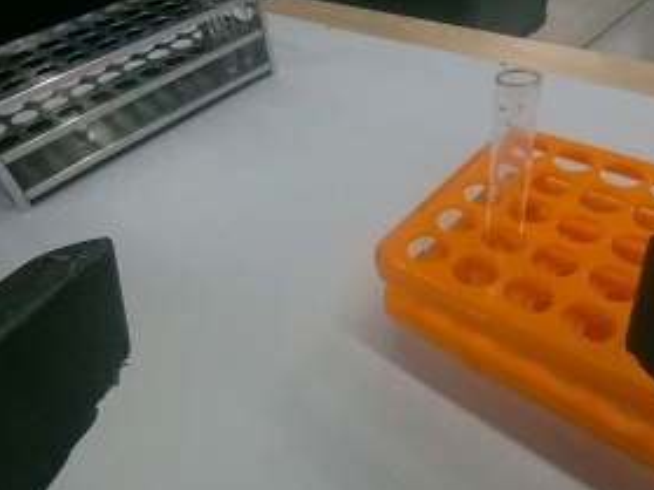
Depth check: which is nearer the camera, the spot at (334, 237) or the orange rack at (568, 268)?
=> The orange rack at (568, 268).
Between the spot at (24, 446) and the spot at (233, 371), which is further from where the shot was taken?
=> The spot at (233, 371).
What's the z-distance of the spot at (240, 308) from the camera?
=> 26.7 centimeters.
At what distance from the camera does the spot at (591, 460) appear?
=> 18.7 centimeters.
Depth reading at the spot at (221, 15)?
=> 41.3 centimeters.
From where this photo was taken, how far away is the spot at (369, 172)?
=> 34.1 centimeters.
